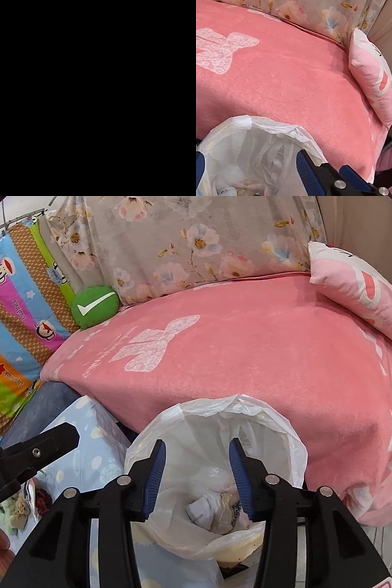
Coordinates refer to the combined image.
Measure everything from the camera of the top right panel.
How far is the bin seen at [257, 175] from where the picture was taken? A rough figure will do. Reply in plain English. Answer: The bin seen at [257, 175] is at a depth of 423 mm.
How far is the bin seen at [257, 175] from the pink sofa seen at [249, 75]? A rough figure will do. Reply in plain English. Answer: The distance of the bin seen at [257, 175] from the pink sofa seen at [249, 75] is about 284 mm.
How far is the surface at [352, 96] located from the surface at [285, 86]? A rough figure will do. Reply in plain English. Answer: In the real scene, the surface at [352, 96] and the surface at [285, 86] are separated by 268 mm, point to point.
